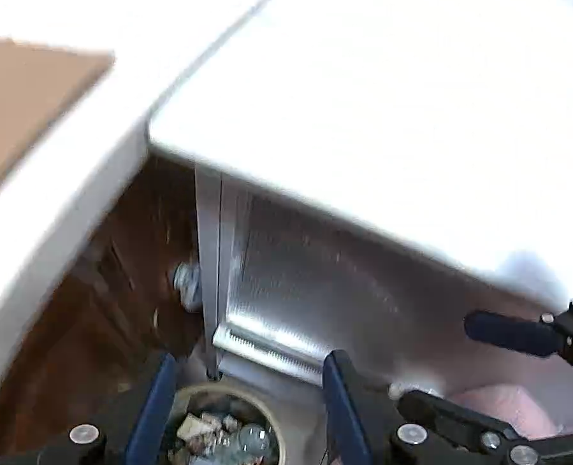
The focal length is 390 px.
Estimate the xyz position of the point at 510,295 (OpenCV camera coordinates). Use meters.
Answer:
(0.128, 0.034, 0.199)

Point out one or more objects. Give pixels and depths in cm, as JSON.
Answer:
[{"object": "ribbed metal panel", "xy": [325, 293], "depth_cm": 36.2}, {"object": "round trash bin", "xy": [224, 450], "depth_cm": 71.0}]

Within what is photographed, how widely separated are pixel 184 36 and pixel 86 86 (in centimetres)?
8.8

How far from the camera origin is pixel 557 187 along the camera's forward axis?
24.6 centimetres

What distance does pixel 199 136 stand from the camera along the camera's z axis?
0.689 feet

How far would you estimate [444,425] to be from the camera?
0.456 feet

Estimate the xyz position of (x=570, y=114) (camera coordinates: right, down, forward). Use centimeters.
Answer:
(29.5, -12.5, 32.0)

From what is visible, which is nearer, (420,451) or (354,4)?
(420,451)

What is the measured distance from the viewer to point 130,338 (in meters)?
0.399

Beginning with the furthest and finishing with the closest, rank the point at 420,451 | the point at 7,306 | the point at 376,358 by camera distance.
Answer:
the point at 376,358 > the point at 7,306 > the point at 420,451

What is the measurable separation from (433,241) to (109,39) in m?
0.260

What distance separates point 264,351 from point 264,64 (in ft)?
1.247

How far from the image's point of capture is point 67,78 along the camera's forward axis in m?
0.207

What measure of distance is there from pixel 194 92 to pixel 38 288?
146mm

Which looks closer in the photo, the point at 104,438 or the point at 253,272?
the point at 104,438

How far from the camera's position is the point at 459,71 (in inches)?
11.97

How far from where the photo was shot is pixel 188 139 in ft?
0.684

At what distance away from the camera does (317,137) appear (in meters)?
0.223
